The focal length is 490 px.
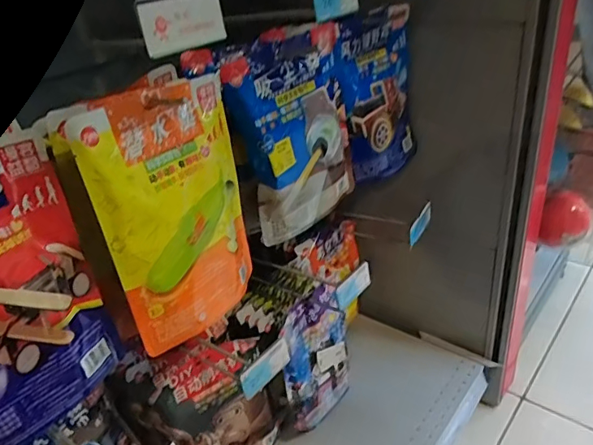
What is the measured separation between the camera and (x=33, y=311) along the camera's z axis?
0.429 meters

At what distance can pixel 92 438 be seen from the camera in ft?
2.312

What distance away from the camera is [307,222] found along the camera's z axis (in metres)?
0.739

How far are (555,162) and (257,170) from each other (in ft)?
2.167

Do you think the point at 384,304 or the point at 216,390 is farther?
the point at 384,304

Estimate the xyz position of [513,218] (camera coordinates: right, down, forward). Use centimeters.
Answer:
(46.0, -0.9, 103.4)

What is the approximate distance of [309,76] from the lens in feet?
2.144

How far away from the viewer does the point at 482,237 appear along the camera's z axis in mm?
1058

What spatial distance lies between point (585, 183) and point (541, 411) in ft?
1.744

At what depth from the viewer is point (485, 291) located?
44.41 inches

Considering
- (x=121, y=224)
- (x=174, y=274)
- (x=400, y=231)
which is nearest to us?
(x=121, y=224)

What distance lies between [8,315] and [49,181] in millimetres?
119

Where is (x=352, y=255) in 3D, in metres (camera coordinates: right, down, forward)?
(0.133, 0.078, 1.152)

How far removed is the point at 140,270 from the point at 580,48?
1.345 metres

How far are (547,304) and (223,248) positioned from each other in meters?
1.313

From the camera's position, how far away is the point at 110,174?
44.3cm

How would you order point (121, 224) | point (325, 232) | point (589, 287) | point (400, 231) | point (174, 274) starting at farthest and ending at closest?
point (589, 287), point (325, 232), point (400, 231), point (174, 274), point (121, 224)

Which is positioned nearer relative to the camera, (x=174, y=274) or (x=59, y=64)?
(x=174, y=274)

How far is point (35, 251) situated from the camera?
17.11 inches

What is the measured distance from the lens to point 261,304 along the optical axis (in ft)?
2.787

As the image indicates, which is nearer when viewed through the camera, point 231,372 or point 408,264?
point 231,372

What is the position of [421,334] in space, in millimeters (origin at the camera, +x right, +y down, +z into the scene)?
(293, 265, 1147)

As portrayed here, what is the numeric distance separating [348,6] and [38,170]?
1.216 ft
